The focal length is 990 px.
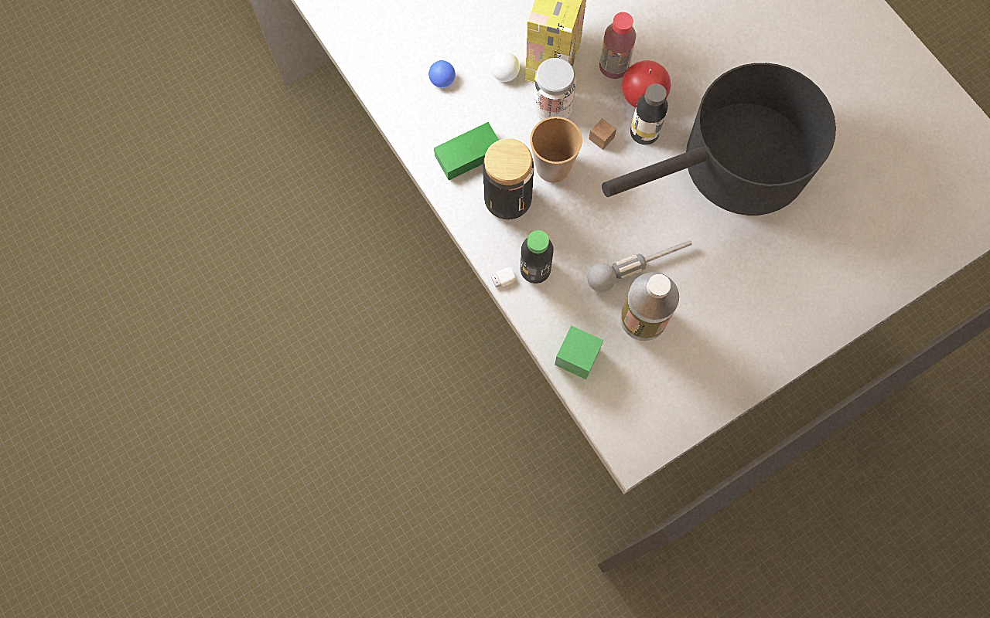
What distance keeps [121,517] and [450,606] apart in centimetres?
74.1

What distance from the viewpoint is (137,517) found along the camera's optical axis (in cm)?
214.4

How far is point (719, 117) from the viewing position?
1563 mm

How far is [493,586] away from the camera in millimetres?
2095

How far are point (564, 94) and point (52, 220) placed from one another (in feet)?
4.768

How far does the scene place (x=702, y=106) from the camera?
4.887ft

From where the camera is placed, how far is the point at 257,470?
2.172 meters

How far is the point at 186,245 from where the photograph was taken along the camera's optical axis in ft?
7.651

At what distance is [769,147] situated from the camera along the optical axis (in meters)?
1.546

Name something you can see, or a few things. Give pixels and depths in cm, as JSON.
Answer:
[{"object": "bottle", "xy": [649, 306], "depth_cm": 134.3}]

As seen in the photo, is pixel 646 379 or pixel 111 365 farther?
pixel 111 365

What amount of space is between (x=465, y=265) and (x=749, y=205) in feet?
3.105

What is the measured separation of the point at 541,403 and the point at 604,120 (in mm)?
847

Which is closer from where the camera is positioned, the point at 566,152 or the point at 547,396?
the point at 566,152

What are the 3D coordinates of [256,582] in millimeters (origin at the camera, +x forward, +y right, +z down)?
(2101, -507, 581)

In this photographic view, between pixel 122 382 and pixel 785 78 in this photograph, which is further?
pixel 122 382

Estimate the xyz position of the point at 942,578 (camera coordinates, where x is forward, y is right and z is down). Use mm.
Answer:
(2092, 947, 571)

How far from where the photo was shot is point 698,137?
4.740 ft
